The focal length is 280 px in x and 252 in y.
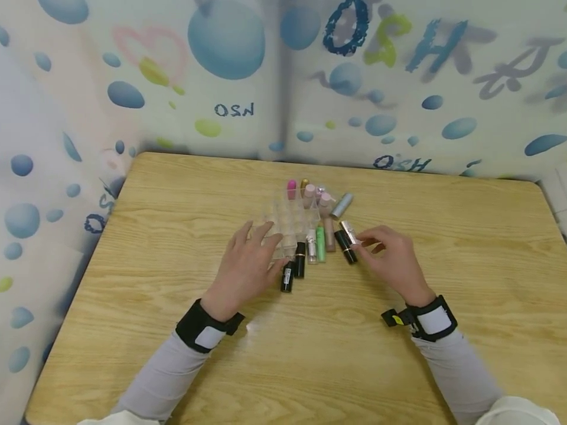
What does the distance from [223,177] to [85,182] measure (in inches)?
10.58

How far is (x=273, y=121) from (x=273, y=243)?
29.7cm

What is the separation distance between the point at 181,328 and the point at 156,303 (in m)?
0.151

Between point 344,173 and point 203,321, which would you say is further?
point 344,173

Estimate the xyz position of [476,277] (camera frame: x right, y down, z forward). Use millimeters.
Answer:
(393, 146, 575)

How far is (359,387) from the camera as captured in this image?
1.530ft

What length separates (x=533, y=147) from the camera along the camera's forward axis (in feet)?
1.854

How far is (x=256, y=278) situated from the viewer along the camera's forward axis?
0.415 metres

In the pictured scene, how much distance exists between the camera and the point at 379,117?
1.814 ft

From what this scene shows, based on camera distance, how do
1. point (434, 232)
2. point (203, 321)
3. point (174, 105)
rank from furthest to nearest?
point (434, 232) → point (174, 105) → point (203, 321)

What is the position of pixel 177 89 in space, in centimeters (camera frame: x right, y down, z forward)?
(-19.9, -25.6, 52.3)

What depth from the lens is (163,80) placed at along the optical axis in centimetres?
51.1

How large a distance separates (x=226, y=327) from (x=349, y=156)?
1.608 ft

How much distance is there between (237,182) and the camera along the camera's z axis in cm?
65.6

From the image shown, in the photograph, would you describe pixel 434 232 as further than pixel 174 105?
Yes

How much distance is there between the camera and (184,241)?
58.3 cm

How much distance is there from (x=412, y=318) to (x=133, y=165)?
68.0 centimetres

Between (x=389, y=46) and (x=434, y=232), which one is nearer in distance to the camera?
(x=389, y=46)

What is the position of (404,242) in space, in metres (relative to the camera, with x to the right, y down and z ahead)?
(0.201, 0.055, 0.469)

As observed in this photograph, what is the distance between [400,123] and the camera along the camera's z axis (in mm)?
560

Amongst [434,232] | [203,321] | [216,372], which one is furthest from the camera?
[434,232]

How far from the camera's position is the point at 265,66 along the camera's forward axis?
47.8 cm

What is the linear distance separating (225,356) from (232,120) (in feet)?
1.646
